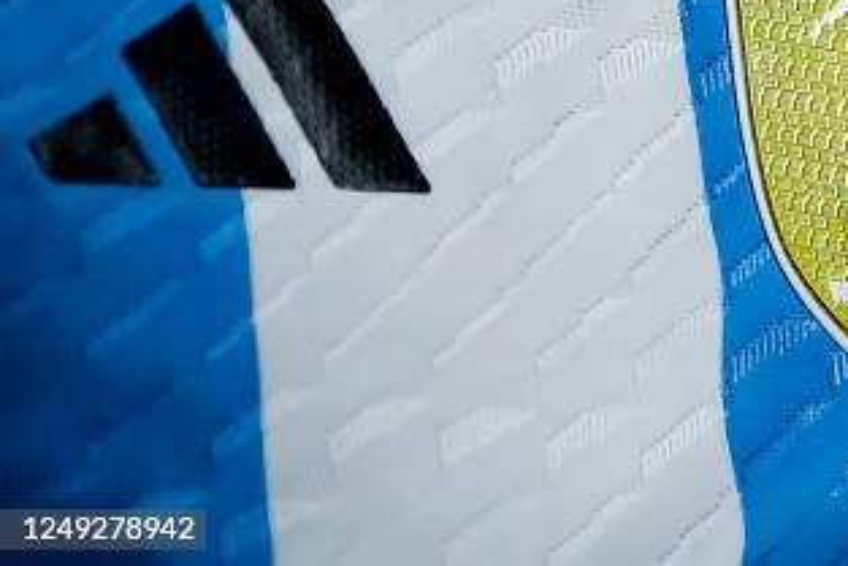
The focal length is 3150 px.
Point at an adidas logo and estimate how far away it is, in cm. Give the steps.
Pixel: (223, 98)
Edges: (31, 142), (364, 71)
Size in the image = sqrt((364 - 31)^2 + (142 - 71)^2) = 340 px
True size: about 3.9 cm
Depth = focal length * true size / size in the image = 3150 * 3.9 / 340 = 36.1 cm
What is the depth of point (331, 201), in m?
0.365
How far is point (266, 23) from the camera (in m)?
0.363
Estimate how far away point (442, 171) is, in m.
0.368
